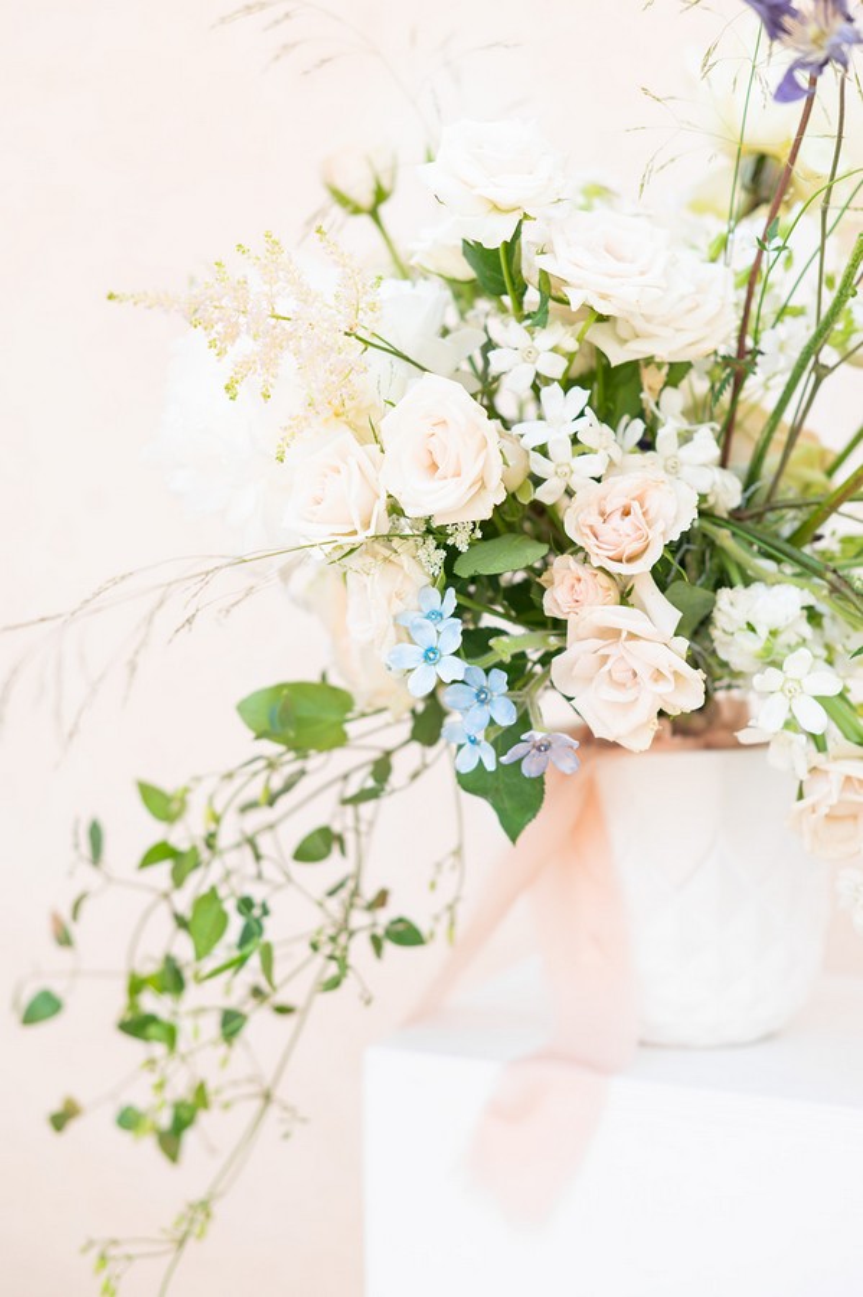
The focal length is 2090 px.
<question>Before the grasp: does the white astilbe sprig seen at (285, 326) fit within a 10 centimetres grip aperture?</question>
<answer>Yes.</answer>
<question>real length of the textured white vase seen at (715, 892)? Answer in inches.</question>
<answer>About 6.2 inches.</answer>
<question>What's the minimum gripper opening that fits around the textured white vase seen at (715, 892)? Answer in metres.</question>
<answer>About 0.110 metres.</answer>
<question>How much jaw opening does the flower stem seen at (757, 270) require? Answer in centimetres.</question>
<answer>About 0.4 centimetres.</answer>
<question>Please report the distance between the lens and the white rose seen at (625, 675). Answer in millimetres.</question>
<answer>About 917 millimetres.</answer>
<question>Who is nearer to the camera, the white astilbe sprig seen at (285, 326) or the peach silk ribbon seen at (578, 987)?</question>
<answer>The white astilbe sprig.</answer>
